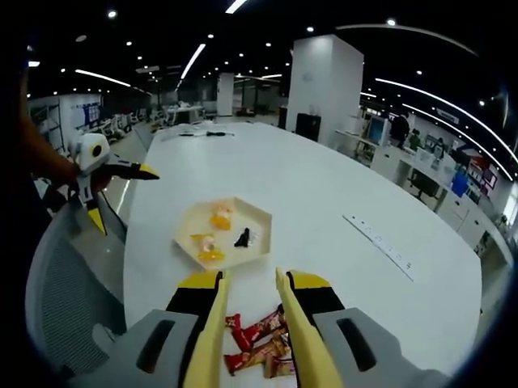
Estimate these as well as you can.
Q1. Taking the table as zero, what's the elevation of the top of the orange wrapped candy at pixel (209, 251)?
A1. 3.1 cm.

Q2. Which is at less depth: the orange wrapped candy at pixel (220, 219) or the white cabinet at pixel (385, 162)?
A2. The orange wrapped candy.

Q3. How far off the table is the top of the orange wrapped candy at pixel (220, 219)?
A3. 3.5 cm.

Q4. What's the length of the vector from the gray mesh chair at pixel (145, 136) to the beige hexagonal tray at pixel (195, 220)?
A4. 98.6 cm.

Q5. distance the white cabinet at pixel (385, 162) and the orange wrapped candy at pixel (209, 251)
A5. 233.6 cm.

